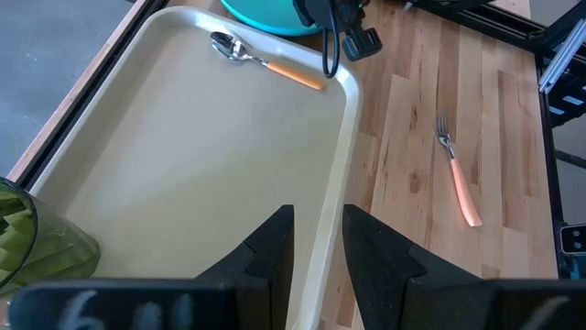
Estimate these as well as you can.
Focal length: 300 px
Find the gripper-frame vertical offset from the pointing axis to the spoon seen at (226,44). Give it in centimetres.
Up 7.8 centimetres

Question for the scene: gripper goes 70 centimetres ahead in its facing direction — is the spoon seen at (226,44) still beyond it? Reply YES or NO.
NO

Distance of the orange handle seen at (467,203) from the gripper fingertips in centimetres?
43.9 centimetres

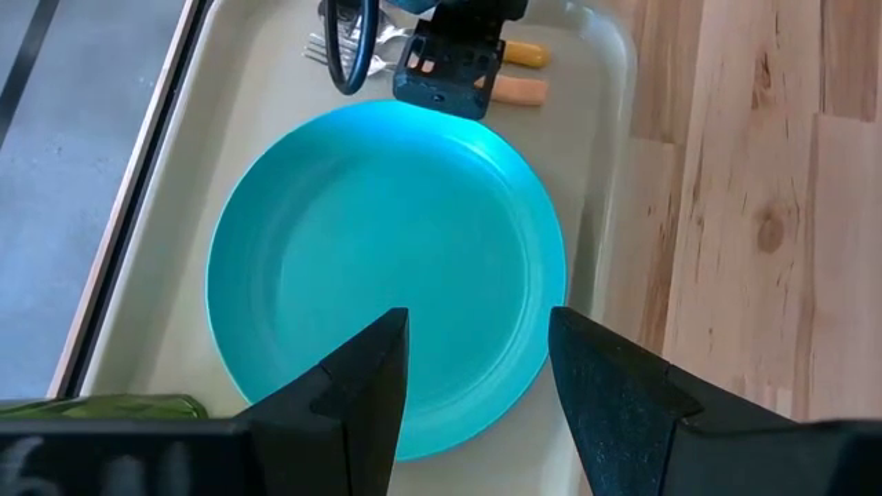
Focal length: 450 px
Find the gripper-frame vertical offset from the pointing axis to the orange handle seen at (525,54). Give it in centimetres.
Up 8.3 centimetres

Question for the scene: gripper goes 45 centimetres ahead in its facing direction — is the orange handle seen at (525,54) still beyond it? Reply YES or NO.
NO

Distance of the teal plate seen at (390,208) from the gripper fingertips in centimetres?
24.5 centimetres

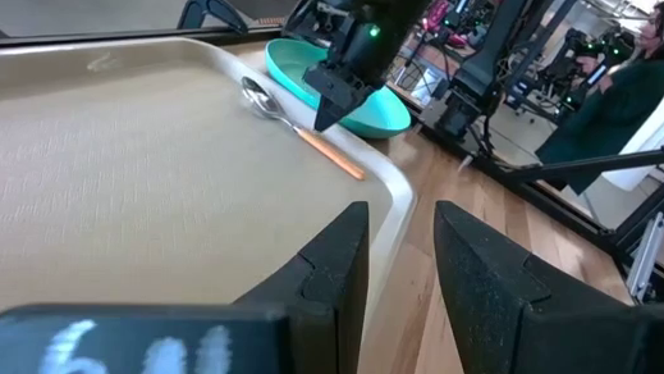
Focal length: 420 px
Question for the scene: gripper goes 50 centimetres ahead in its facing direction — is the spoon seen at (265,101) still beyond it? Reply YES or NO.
NO

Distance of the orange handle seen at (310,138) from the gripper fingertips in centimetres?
39.5 centimetres

